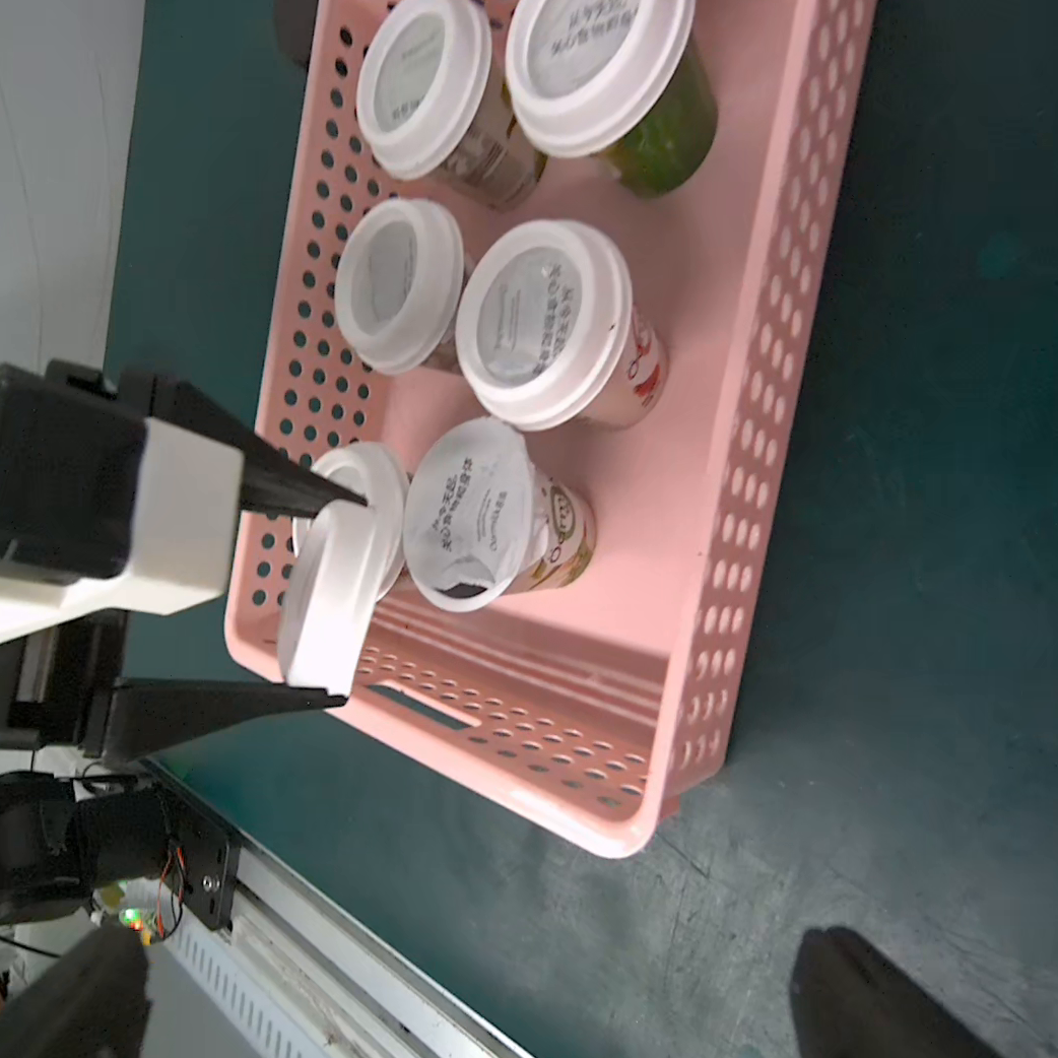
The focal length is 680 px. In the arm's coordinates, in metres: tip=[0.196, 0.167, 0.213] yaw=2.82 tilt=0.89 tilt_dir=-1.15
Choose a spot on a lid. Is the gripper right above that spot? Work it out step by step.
Lid: at (594, 48)
Going straight down, the gripper lands at: (821, 801)
Offset right in the picture ≈ -0.042 m
Offset up in the picture ≈ 0.260 m
Picture right, in the arm's axes = (cos(yaw), sin(yaw)) = (cos(2.82), sin(2.82)) = (-0.949, 0.316)
Picture up, in the arm's axes = (-sin(yaw), cos(yaw)) = (-0.316, -0.949)
Move = offset right × picture right + offset up × picture up = -0.042 × (-0.949, 0.316) + 0.260 × (-0.316, -0.949) = (-0.042, -0.260) m
Goal = tip + move = (0.196, 0.167) + (-0.042, -0.260) = (0.154, -0.093) m
Distance to move = √((-0.042)² + (-0.260)²) = 0.263 m
Lined up (within 0.02 m)? 0.263 ≥ 0.02, so no
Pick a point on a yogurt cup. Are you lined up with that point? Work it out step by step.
Yogurt cup: at (560, 352)
Going straight down, the gripper lands at: (821, 801)
Offset right in the picture ≈ -0.056 m
Offset up in the picture ≈ 0.149 m
Picture right, in the arm's axes = (cos(yaw), sin(yaw)) = (cos(2.82), sin(2.82)) = (-0.949, 0.316)
Picture up, in the arm's axes = (-sin(yaw), cos(yaw)) = (-0.316, -0.949)
Move = offset right × picture right + offset up × picture up = -0.056 × (-0.949, 0.316) + 0.149 × (-0.316, -0.949) = (0.006, -0.159) m
Goal = tip + move = (0.196, 0.167) + (0.006, -0.159) = (0.202, 0.008) m
Distance to move = √(0.006² + (-0.159)²) = 0.159 m
Lined up (within 0.02 m)? 0.159 ≥ 0.02, so no
